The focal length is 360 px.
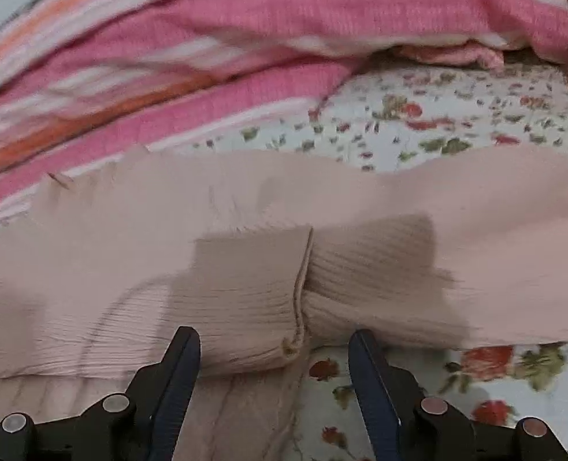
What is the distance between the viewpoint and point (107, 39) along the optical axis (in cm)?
29.8

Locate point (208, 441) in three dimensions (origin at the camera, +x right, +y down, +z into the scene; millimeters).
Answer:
(-25, 72, 104)

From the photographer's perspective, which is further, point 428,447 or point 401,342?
point 401,342

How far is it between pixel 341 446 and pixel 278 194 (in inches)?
5.61

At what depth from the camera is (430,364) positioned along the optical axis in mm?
111

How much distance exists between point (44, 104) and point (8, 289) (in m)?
0.247

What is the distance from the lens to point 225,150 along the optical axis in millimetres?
276

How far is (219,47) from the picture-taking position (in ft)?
1.003

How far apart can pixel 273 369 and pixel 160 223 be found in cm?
13.1

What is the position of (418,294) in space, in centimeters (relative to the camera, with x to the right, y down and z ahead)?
(5.2, 2.4, 12.9)

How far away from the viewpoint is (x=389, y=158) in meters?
0.218

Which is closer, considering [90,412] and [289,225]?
[90,412]

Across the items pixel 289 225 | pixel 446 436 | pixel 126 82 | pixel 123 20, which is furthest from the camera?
pixel 126 82

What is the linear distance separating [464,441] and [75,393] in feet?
0.508

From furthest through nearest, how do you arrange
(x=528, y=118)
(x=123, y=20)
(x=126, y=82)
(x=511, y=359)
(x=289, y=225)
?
(x=126, y=82) → (x=123, y=20) → (x=528, y=118) → (x=289, y=225) → (x=511, y=359)

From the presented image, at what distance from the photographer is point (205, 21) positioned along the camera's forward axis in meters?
0.283

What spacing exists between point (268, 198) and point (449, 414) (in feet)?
0.519

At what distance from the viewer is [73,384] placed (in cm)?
13.5

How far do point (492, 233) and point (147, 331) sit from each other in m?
0.156

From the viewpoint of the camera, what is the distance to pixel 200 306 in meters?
0.148

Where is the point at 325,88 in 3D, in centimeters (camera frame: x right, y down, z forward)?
(4.0, -13.6, 31.9)

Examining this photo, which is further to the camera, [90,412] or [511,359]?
[511,359]

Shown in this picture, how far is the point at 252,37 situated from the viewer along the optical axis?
0.968 ft
